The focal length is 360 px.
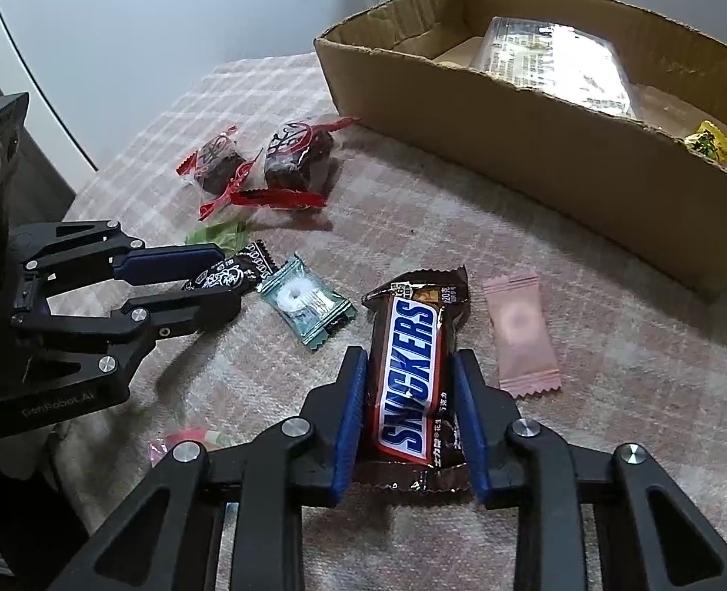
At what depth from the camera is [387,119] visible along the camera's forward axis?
0.618ft

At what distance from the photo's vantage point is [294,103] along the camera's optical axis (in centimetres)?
26.3

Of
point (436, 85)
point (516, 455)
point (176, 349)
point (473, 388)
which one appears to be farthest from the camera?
point (176, 349)

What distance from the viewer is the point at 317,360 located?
0.14 meters

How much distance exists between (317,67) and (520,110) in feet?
0.83

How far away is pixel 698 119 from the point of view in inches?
5.50

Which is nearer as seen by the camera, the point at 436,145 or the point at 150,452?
the point at 150,452

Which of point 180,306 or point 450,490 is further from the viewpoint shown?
point 180,306

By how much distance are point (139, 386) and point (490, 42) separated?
268 millimetres

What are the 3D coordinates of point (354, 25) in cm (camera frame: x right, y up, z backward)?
(-1.1, 17.8, -19.2)

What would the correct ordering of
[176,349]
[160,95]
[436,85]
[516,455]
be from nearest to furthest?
1. [516,455]
2. [436,85]
3. [176,349]
4. [160,95]

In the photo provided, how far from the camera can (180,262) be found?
16.8 cm

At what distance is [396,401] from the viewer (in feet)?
0.35

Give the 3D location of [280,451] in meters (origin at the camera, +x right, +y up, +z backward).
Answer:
(-0.019, -0.034, -0.074)

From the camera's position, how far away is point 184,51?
1.229ft

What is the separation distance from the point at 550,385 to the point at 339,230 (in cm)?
11.9

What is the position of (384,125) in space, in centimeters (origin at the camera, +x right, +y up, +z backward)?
(1.1, 10.0, -19.7)

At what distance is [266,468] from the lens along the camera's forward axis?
68mm

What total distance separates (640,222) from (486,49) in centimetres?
12.6

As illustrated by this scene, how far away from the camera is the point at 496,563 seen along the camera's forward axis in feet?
0.29

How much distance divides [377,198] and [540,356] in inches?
4.42

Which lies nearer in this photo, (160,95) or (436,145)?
(436,145)

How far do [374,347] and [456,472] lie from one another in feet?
0.16
